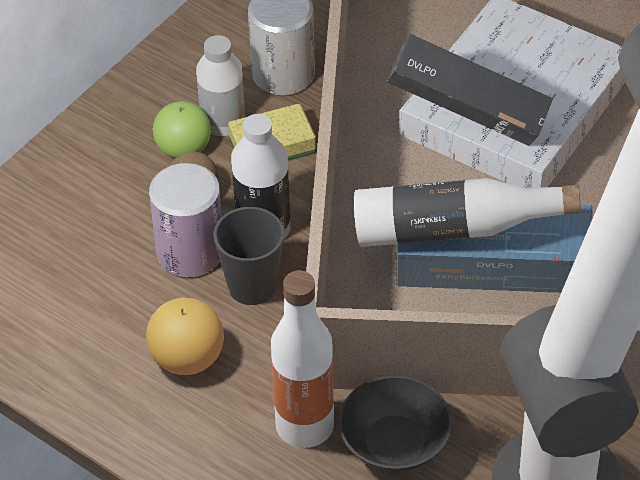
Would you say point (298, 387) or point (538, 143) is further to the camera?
point (538, 143)

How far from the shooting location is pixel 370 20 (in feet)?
8.722

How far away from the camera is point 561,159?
2.487 meters

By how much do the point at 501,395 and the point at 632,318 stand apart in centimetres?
36.3

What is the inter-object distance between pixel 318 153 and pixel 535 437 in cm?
43.1

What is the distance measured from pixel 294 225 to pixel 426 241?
193 millimetres

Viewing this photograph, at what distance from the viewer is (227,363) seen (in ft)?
7.681

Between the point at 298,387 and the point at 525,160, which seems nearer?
the point at 298,387

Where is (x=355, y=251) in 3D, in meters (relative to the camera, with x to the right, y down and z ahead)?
(0.039, 0.013, 2.431)

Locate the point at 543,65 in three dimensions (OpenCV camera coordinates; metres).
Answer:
(0.255, -0.199, 2.547)

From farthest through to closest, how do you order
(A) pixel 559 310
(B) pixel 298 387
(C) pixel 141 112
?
(C) pixel 141 112 → (B) pixel 298 387 → (A) pixel 559 310

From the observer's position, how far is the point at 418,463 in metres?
2.212

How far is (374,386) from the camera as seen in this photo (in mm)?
2280

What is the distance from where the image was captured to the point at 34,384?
232.9cm

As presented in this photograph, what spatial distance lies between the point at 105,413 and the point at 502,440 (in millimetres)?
409

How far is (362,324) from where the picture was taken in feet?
7.318

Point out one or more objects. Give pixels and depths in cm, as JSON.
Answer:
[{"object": "bottle", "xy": [261, 170], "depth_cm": 235.0}, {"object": "can", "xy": [282, 45], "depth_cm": 251.9}]

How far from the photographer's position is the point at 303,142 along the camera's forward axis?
8.222ft
